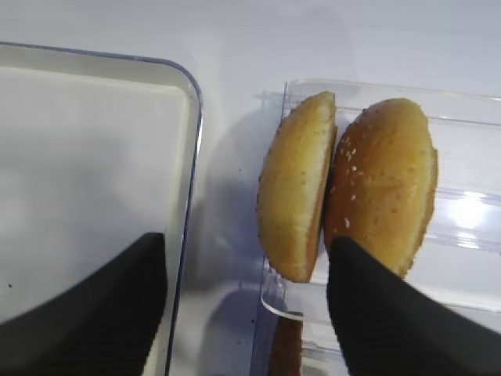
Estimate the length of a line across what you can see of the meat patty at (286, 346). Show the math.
Real size ≈ 1.4 cm
Opposite edges: (272, 346), (301, 348)
Apparent size = sqrt((301 - 272)^2 + (348 - 346)^2) = 29 px
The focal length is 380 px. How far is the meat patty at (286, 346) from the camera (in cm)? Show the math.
Depth = focal length * real size / apparent size = 380 * 1.4 / 29 = 18.3 cm
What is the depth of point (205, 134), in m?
0.260
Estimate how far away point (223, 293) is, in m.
0.257
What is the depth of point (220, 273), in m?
0.258
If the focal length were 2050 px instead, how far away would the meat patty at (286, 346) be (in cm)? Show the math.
Depth = focal length * real size / apparent size = 2050 * 1.4 / 29 = 99.0 cm
